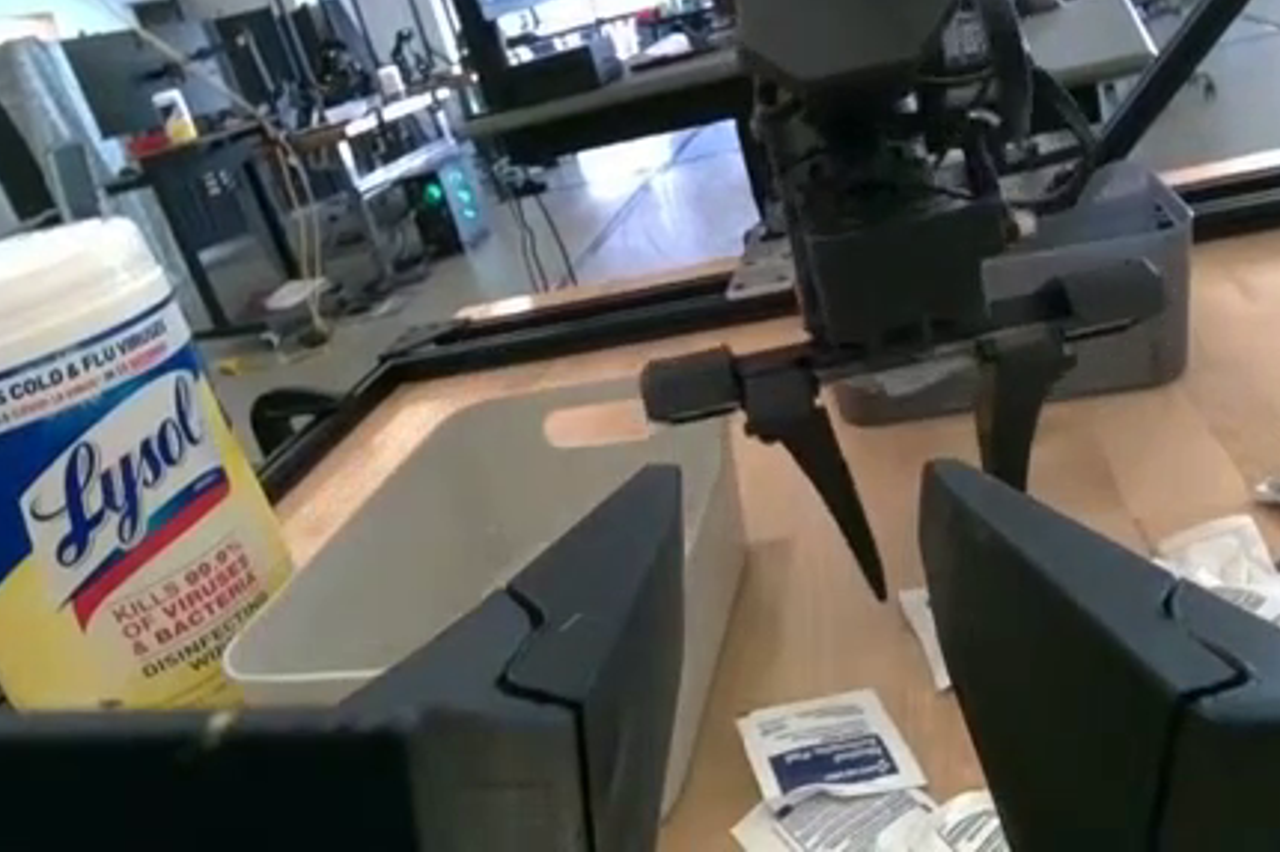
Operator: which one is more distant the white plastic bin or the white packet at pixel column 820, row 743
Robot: white plastic bin
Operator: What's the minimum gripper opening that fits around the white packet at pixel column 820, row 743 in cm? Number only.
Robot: 4.7
